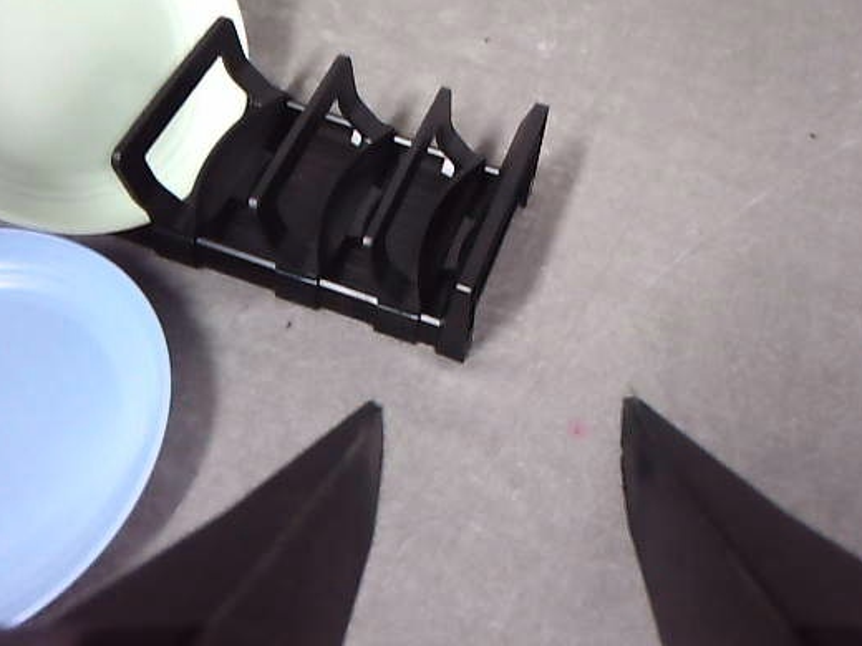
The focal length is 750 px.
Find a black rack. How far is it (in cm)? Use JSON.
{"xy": [272, 197], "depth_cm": 35.5}
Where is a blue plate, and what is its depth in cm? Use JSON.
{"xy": [62, 360], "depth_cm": 36.5}
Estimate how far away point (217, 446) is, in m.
0.36
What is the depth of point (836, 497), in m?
0.37
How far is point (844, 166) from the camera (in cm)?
48.0
